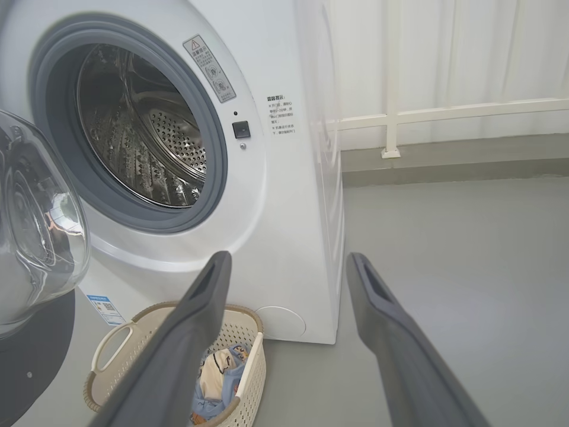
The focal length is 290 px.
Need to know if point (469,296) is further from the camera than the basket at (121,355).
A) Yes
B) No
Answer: A) Yes
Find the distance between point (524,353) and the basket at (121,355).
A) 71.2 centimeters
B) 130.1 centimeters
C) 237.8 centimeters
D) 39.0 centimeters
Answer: A) 71.2 centimeters
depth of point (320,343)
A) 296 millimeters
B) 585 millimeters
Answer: B) 585 millimeters
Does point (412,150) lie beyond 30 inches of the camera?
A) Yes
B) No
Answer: A) Yes
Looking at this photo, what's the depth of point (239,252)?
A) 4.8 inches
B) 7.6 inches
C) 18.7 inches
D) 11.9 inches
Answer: C) 18.7 inches
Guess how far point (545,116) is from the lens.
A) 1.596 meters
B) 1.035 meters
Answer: B) 1.035 meters
